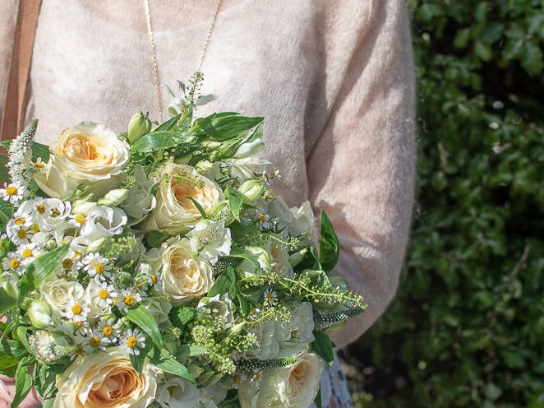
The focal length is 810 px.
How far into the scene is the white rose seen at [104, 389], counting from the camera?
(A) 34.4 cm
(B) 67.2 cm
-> B
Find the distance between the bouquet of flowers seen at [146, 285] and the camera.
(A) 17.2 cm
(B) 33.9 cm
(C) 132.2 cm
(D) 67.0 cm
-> D
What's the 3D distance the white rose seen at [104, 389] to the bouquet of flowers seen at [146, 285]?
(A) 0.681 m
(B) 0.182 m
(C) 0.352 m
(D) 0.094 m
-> D
